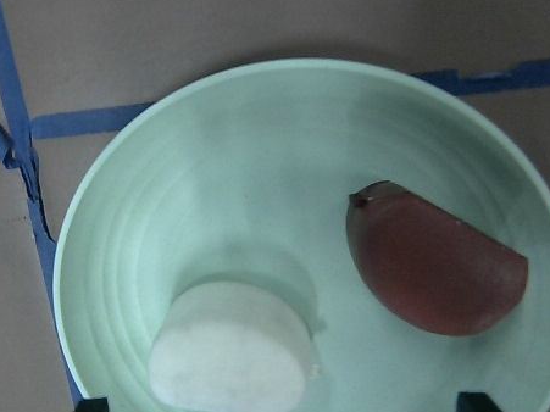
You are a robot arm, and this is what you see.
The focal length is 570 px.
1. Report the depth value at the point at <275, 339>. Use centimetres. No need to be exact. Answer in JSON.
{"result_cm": 21}
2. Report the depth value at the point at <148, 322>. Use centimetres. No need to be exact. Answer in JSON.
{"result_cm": 24}
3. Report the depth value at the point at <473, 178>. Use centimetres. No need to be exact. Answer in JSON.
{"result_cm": 22}
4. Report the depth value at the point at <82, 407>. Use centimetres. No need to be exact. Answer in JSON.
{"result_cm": 13}
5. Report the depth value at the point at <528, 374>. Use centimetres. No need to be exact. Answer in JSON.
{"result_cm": 23}
